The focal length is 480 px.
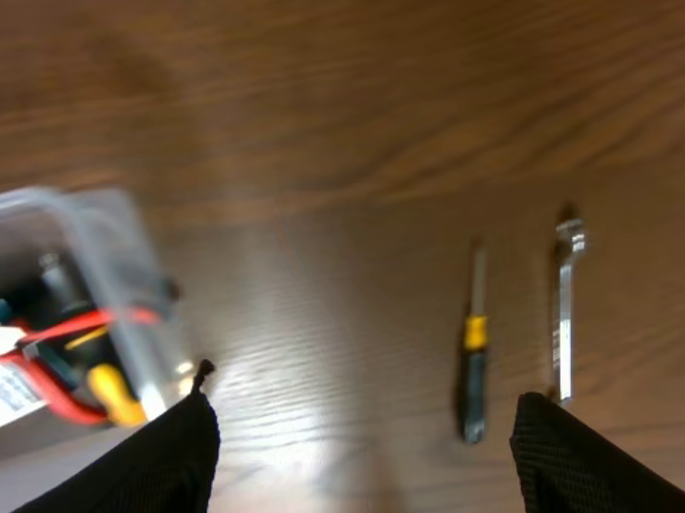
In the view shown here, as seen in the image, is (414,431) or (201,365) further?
(414,431)

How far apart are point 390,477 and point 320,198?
0.223 m

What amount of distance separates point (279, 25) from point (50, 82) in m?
0.137

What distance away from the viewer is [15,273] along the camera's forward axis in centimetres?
30.6

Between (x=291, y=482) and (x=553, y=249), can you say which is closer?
(x=553, y=249)

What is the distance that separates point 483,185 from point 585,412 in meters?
0.205

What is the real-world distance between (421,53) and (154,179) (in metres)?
0.183

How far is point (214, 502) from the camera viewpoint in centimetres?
36.0

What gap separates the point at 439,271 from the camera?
0.328 meters

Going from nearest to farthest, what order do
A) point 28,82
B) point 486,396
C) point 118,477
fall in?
1. point 118,477
2. point 28,82
3. point 486,396

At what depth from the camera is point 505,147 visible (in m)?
0.310

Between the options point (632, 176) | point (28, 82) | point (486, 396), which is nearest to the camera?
point (28, 82)

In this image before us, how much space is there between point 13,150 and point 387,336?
262 mm

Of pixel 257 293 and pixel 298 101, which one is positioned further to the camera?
pixel 257 293

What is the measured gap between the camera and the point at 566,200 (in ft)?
1.057

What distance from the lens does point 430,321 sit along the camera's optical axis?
0.337 m

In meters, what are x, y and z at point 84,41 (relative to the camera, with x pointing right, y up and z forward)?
(-0.147, 0.123, 0.277)

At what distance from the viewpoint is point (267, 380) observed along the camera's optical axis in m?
0.339

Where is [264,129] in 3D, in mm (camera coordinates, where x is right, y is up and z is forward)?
(-48, 78, 296)

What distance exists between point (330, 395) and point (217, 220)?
0.147 m

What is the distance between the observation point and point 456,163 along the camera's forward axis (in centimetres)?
31.0

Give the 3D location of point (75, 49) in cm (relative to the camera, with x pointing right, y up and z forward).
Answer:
(-15.3, 11.9, 27.7)

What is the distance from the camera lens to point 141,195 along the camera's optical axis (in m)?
0.301
